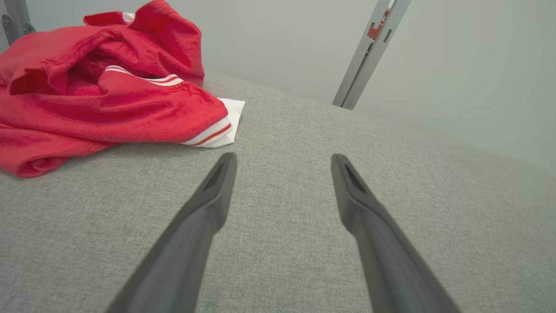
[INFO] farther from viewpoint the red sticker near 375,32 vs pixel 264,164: The red sticker near 375,32.
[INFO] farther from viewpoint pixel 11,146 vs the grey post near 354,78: The grey post near 354,78.
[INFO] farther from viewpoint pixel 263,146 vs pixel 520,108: Pixel 520,108.
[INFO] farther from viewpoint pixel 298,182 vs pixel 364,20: Pixel 364,20.
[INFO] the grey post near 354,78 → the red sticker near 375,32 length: 14.1 cm.
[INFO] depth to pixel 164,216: 19.3 cm.
